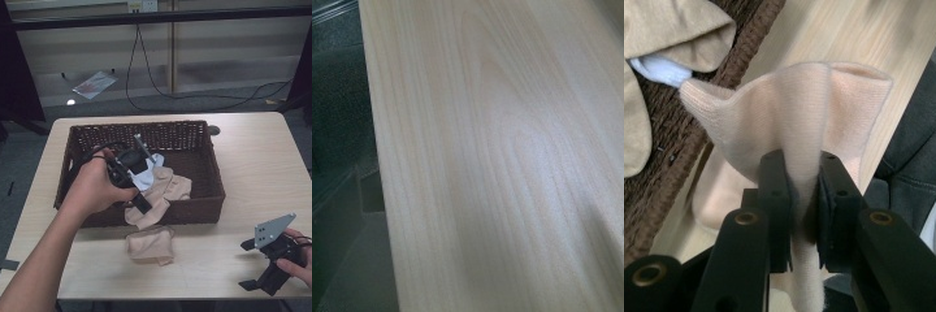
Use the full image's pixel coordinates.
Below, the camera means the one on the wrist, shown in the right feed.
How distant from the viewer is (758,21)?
14.5 cm

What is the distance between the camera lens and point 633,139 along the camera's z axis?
214mm

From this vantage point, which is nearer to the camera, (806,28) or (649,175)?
(649,175)

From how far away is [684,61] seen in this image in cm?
21.7

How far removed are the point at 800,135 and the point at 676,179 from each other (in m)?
0.072

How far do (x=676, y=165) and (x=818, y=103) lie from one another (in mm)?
80

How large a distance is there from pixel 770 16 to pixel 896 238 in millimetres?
126

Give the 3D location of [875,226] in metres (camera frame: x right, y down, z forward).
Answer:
(0.022, 0.017, 0.066)

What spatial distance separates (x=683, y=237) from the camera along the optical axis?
0.770 ft

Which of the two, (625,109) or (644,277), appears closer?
(644,277)

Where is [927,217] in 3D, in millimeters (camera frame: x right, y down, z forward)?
(195, 82, 379)

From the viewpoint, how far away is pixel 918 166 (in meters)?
0.401

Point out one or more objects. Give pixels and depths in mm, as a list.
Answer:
- pale sock (807,111): 88 mm

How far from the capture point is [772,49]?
0.261 m

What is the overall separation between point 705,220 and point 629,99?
11.5 centimetres

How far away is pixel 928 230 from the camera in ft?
1.236

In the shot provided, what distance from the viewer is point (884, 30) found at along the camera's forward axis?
0.299m

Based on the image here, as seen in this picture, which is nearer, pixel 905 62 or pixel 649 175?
pixel 649 175
